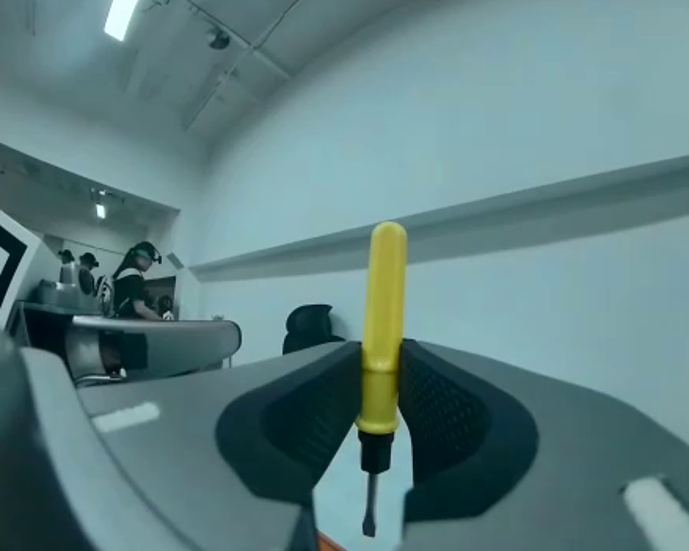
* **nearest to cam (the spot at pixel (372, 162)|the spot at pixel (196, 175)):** the spot at pixel (372, 162)
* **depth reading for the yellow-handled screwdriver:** 11 cm
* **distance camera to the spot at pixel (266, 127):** 177 cm
